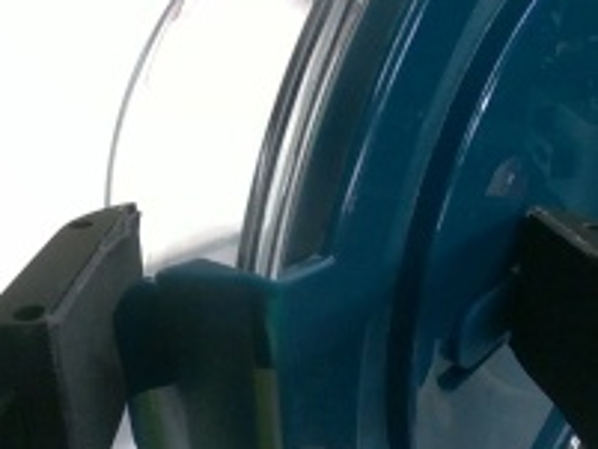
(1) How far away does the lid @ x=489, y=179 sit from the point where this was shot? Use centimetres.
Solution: 9.6 centimetres
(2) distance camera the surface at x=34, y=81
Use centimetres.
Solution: 44.7 centimetres
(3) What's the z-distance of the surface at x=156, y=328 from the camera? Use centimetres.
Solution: 8.7 centimetres
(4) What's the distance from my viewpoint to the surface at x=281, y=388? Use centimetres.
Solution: 7.6 centimetres
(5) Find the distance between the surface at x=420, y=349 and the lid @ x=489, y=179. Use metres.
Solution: 0.027 metres
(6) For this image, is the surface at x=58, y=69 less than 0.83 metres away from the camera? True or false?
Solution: true
